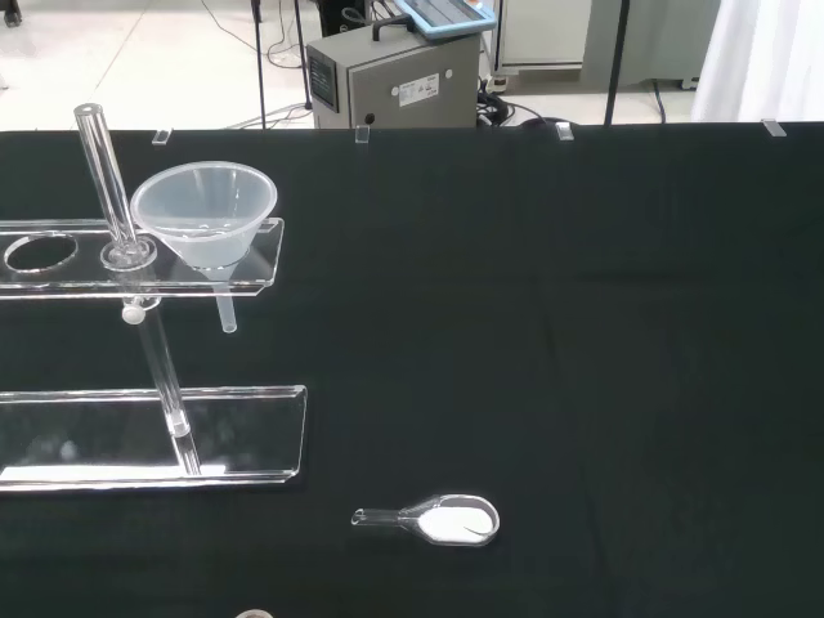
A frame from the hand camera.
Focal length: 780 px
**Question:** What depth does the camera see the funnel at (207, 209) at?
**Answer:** 52.5 cm

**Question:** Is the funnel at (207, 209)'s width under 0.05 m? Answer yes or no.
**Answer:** No

